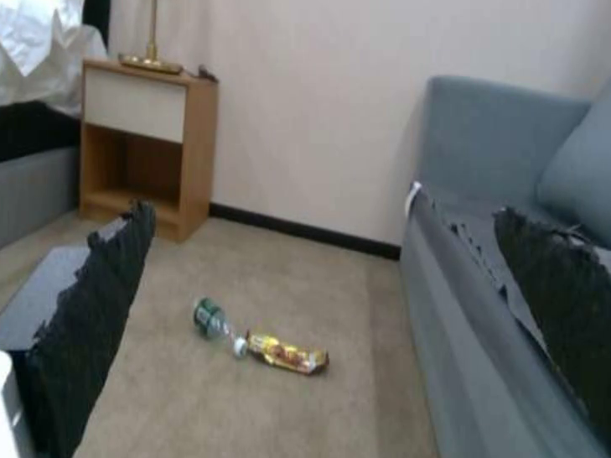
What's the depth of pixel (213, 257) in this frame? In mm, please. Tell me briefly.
The depth of pixel (213, 257) is 1406 mm.

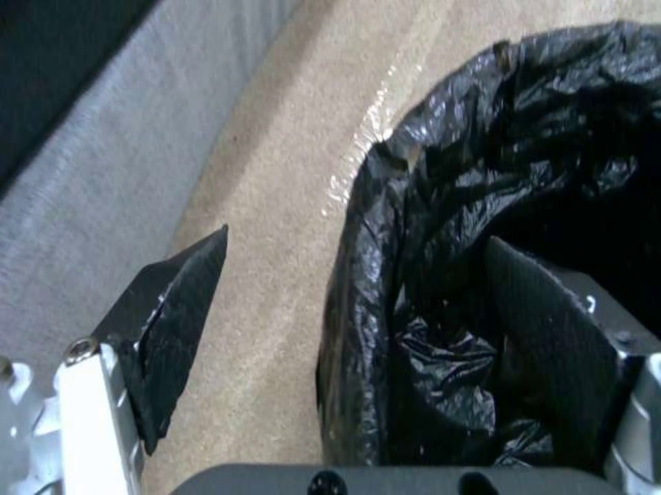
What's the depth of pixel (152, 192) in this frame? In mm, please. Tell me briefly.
The depth of pixel (152, 192) is 348 mm.

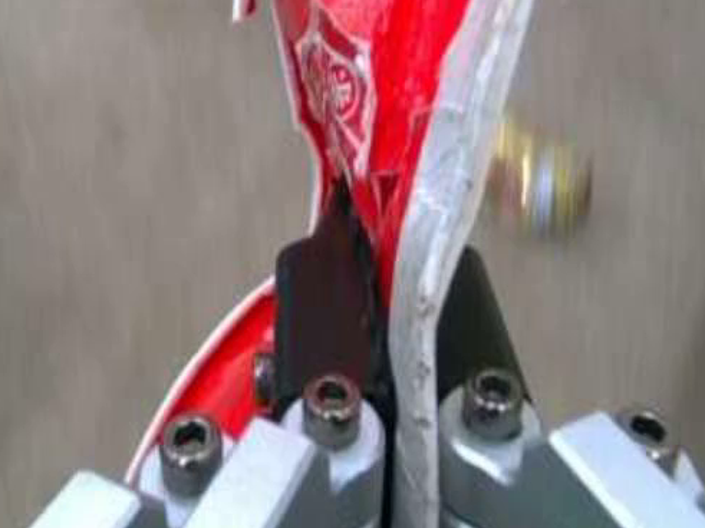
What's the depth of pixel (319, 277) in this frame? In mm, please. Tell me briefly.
The depth of pixel (319, 277) is 119 mm.

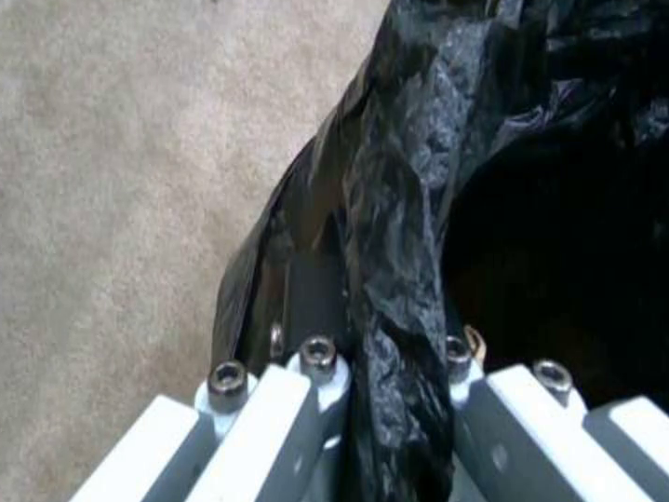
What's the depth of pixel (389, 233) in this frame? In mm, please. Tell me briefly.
The depth of pixel (389, 233) is 90 mm.

